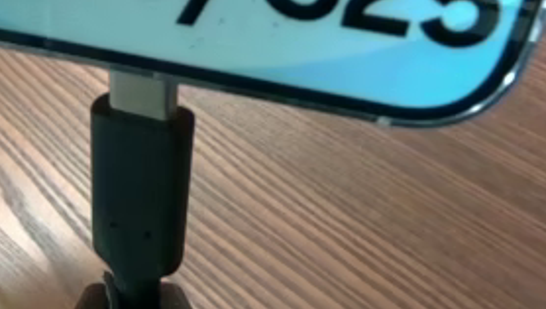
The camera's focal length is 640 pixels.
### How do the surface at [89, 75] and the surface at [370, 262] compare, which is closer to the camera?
Going with the surface at [370, 262].

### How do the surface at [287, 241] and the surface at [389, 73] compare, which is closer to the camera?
Going with the surface at [389, 73].

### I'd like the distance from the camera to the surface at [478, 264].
Depth: 0.33 m.

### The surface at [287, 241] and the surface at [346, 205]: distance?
Estimated: 0.04 m.

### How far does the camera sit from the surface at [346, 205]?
Somewhere near 0.35 m.

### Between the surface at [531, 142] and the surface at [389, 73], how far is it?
0.29 m or so.

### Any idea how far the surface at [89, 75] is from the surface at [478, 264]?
Around 0.25 m, point to point.

